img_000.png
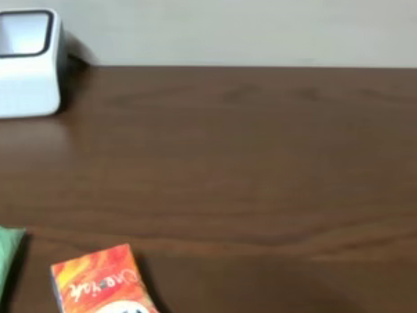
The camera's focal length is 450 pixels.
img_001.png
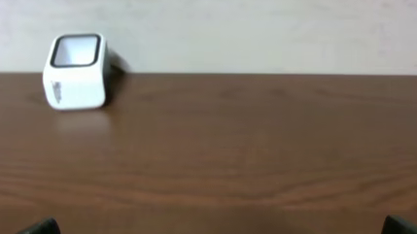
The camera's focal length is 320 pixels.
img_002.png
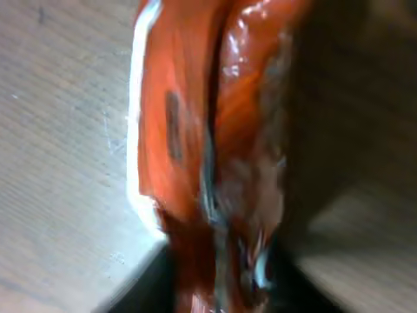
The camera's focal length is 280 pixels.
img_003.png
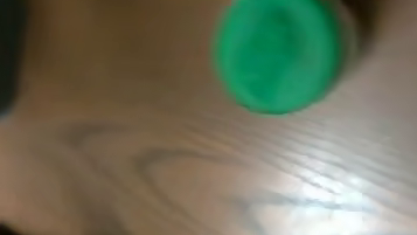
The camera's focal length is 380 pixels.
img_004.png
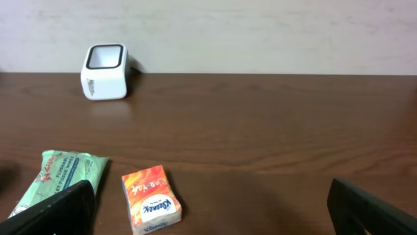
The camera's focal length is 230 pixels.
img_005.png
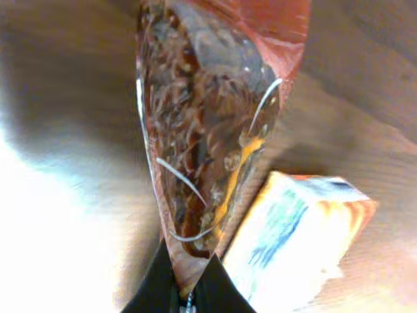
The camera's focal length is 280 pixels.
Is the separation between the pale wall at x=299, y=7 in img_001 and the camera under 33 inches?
yes

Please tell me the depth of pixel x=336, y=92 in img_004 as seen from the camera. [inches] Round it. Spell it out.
twenty inches

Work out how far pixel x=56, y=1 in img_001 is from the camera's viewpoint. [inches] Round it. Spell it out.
twenty-two inches

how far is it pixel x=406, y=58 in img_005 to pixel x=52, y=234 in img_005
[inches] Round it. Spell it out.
seven inches

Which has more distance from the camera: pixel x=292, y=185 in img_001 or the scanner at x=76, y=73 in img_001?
the scanner at x=76, y=73 in img_001

